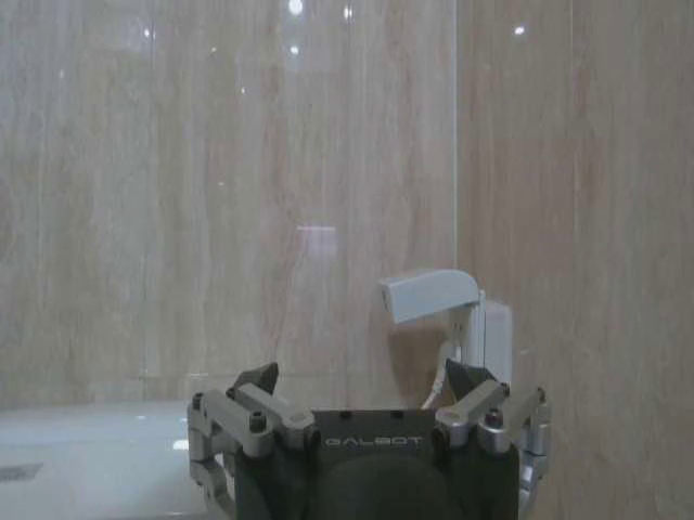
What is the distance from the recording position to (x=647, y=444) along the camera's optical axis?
25.6 centimetres

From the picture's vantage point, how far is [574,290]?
0.327 metres

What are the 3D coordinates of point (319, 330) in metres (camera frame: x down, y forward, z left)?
(0.060, 0.477, 0.044)

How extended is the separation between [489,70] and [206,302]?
450 mm

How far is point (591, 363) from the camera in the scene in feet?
1.003

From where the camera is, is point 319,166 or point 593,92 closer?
point 593,92

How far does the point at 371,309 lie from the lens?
48.7 cm

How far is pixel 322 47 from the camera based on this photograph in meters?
0.528

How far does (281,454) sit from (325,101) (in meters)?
0.468

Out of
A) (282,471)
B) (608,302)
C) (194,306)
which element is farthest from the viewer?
(194,306)

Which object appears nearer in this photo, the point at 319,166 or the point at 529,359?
the point at 529,359

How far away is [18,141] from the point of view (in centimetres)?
45.8

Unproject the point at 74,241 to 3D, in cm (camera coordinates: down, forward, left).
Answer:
(-3.2, 45.1, 36.3)

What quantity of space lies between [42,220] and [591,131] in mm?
633

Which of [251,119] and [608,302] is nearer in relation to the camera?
[608,302]

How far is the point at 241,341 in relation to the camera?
0.462m

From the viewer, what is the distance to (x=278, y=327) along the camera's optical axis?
18.52 inches

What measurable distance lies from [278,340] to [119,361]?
199 millimetres

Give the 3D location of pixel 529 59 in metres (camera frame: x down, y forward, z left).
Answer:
(-0.181, 0.389, -0.200)

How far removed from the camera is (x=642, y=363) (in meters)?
0.259

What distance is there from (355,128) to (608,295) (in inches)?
14.00

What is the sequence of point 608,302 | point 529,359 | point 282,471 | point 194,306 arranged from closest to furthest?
1. point 282,471
2. point 608,302
3. point 529,359
4. point 194,306

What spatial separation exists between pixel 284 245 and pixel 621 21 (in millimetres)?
393
